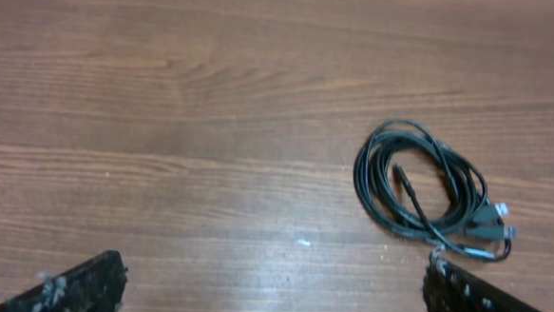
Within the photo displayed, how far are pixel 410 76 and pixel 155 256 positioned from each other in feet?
1.198

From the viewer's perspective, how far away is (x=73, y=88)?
12.86 inches

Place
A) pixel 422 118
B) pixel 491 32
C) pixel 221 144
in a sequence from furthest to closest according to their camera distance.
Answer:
pixel 491 32
pixel 422 118
pixel 221 144

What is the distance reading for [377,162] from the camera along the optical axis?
32.0 cm

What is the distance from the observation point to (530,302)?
28.9 centimetres

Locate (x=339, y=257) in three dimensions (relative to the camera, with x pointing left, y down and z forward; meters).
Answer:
(-0.058, 0.094, 0.284)

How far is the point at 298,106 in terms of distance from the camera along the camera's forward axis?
356 millimetres

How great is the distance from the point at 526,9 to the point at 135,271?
2.246 feet

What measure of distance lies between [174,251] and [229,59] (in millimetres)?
229

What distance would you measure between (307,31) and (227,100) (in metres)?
0.157

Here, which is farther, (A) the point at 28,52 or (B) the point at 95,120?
(A) the point at 28,52

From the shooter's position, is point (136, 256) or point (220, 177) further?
point (220, 177)

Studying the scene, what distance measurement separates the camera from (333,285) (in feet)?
0.890

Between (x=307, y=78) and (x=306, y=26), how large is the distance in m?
0.092

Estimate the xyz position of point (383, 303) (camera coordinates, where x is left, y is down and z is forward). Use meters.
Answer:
(-0.095, 0.132, 0.271)

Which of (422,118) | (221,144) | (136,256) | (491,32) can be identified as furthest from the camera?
(491,32)

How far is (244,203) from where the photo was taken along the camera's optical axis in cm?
29.5

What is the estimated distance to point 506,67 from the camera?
439 mm

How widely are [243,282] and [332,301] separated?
0.079m

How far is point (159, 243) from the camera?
268mm

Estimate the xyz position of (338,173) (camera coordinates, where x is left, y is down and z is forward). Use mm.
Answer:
(-65, 18, 324)

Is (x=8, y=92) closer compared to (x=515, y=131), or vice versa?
(x=8, y=92)

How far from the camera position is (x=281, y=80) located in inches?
14.58
